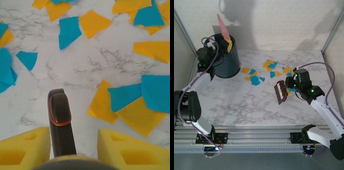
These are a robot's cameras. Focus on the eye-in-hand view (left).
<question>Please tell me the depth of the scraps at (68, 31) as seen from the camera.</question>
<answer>about 375 mm</answer>
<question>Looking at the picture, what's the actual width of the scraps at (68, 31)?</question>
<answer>about 43 mm</answer>
